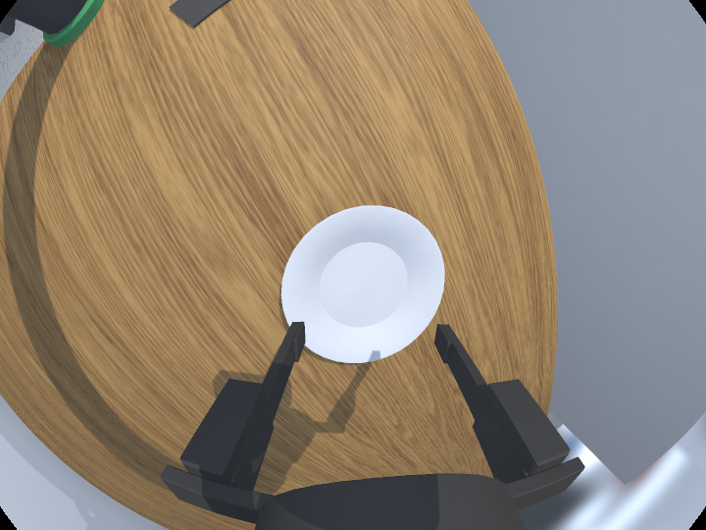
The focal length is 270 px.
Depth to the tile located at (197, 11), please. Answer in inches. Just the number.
5.0

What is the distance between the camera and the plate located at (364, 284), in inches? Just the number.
9.4

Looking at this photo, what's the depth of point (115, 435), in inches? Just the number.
9.0

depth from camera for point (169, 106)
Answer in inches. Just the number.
6.1

